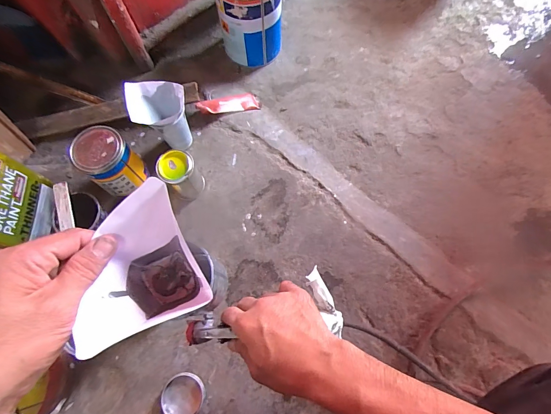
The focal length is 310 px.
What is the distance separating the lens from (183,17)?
0.783 meters

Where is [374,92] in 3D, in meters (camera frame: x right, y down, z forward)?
(0.274, -0.317, 0.855)

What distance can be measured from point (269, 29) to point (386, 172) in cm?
48.8

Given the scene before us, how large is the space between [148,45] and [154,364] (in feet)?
2.315

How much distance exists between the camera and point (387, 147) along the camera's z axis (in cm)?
79.7

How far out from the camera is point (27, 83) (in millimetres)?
749

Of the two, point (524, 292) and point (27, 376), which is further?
point (524, 292)

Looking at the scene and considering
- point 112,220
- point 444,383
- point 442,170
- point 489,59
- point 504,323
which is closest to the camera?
point 112,220

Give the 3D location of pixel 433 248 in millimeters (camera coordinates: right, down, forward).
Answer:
(361, 96, 705)

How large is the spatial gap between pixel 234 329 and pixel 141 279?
0.385 ft

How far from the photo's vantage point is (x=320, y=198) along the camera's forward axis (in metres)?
0.707

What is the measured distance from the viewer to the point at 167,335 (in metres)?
0.615

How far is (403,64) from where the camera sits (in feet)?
2.894

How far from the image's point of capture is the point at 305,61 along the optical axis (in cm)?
88.7

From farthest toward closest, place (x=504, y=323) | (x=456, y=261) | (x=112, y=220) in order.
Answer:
(x=456, y=261)
(x=504, y=323)
(x=112, y=220)

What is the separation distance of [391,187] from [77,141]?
69.4 cm

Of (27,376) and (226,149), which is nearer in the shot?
(27,376)

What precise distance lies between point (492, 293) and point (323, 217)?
402 millimetres

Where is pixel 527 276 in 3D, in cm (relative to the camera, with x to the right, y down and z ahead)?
(56.1, 15.6, 68.7)

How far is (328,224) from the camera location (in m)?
0.685

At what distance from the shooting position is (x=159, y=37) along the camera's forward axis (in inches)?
29.64

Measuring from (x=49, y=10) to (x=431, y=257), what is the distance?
0.983 metres

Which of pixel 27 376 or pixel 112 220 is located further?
pixel 112 220
